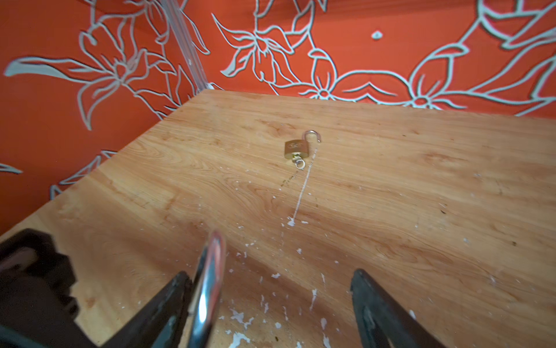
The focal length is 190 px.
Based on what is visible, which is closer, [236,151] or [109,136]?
[236,151]

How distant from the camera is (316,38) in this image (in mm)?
489

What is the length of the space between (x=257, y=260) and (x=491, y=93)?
1.756 feet

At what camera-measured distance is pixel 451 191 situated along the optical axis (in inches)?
11.48

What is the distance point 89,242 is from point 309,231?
1.316ft

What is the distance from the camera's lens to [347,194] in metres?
0.322

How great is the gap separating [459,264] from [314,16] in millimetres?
515

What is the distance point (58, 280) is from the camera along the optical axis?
0.417ft

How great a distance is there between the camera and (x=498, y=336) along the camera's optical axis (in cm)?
18.5

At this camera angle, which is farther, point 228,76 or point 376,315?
point 228,76

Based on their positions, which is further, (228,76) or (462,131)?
(228,76)

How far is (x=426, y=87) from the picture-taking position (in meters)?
0.431

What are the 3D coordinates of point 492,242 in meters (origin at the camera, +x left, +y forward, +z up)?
(-0.271, 0.238, -0.085)

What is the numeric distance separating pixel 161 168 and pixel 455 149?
1.983ft

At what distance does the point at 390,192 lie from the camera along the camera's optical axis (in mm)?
309

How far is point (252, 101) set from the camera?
0.624m

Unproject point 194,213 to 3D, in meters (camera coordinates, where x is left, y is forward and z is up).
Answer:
(0.142, 0.359, -0.078)

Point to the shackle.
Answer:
(210, 271)
